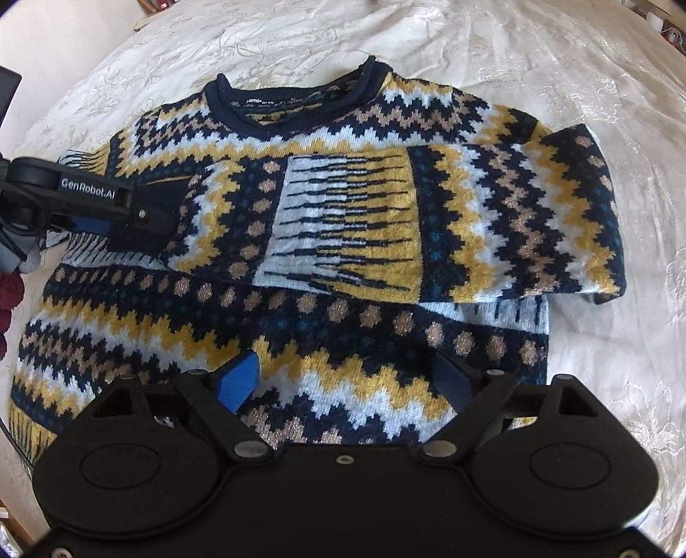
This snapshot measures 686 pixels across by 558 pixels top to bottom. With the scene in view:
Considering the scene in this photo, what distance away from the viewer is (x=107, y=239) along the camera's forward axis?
21.6 centimetres

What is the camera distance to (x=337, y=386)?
145mm

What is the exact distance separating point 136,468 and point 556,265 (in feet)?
0.614

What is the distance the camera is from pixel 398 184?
19.7 centimetres

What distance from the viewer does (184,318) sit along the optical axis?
177 mm

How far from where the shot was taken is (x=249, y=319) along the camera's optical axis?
17.0 centimetres

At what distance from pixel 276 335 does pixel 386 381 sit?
0.061m

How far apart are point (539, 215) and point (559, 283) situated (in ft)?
0.165

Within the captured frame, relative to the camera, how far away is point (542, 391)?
7.6 centimetres

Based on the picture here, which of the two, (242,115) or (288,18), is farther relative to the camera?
(288,18)

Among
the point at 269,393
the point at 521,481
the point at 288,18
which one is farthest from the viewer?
the point at 288,18

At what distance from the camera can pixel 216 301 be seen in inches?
7.13

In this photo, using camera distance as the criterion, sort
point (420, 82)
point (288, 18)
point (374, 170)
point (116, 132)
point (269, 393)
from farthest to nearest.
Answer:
point (288, 18) → point (116, 132) → point (420, 82) → point (374, 170) → point (269, 393)

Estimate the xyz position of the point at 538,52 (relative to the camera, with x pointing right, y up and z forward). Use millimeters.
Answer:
(260, 310, 288)

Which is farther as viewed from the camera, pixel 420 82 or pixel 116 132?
pixel 116 132

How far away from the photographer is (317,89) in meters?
0.265

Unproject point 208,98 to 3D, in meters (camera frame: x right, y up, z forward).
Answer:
(-0.147, 0.196, 0.278)

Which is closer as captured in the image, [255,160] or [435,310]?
[435,310]

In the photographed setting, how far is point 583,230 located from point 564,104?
17.6 centimetres

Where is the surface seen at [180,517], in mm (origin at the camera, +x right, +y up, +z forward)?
(-26, -37, 35)

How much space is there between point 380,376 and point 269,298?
75mm

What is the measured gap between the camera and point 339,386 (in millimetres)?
145
